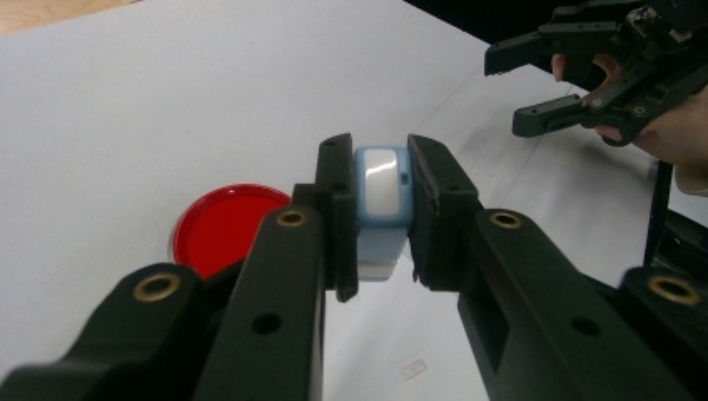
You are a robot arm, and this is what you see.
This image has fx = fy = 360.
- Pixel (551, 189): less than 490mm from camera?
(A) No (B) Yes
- (B) Yes
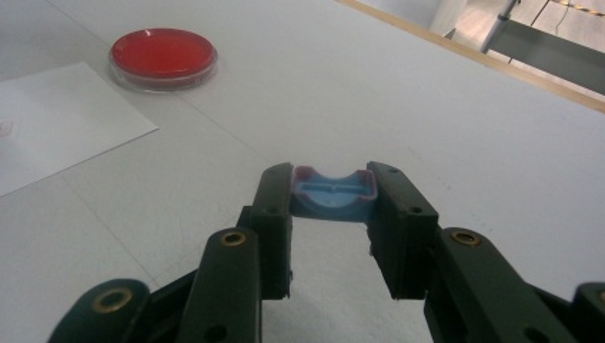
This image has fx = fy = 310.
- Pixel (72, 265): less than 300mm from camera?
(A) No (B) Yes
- (B) Yes
